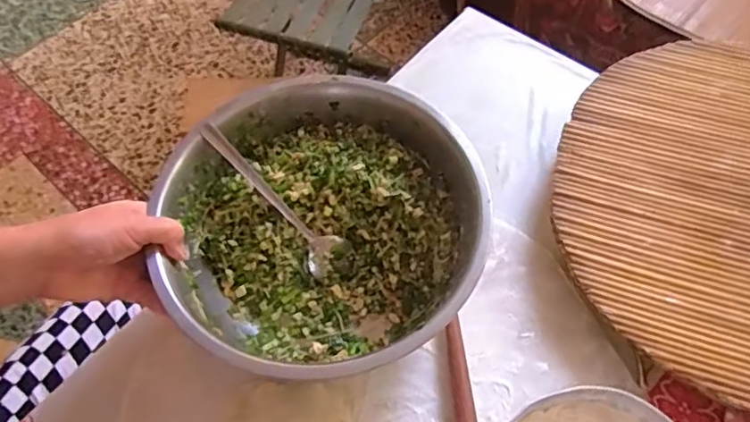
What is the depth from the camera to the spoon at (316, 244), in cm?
50.2
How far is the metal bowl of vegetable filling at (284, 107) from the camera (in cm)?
48.8
